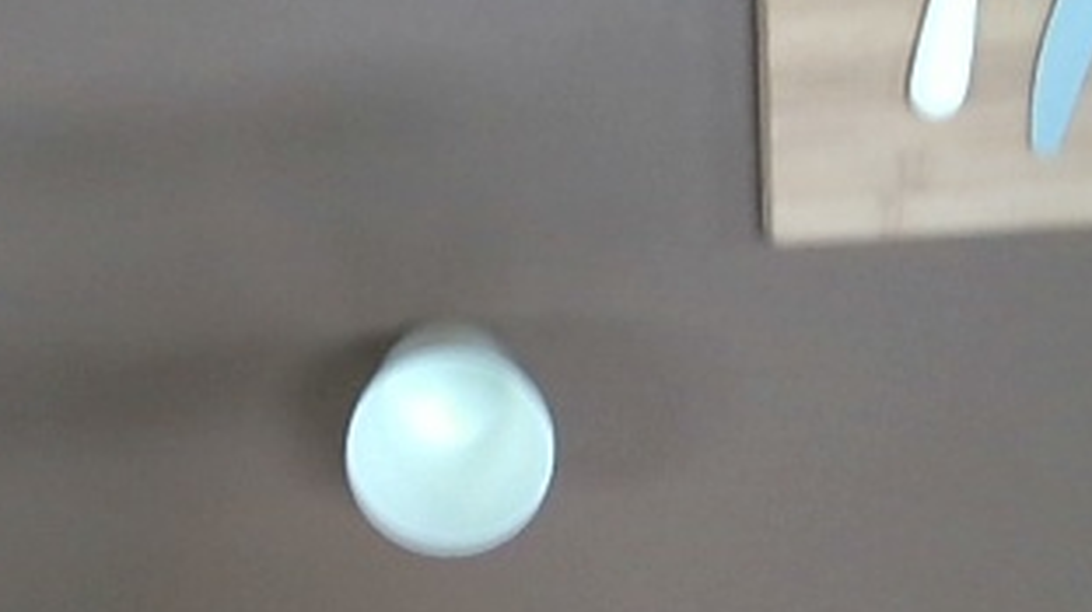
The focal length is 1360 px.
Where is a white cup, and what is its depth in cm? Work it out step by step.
Pixel: (449, 442)
Edge pixels: (376, 374), (525, 523)
Span in the image = sqrt((525 - 376)**2 + (523 - 374)**2) = 211 px
True span ~ 8.0 cm
Depth = focal length * true span / span in the image = 1360 * 8.0 / 211 = 51.6 cm
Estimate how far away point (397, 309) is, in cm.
57.7
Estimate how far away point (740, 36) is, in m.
0.55
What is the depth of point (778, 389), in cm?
58.2
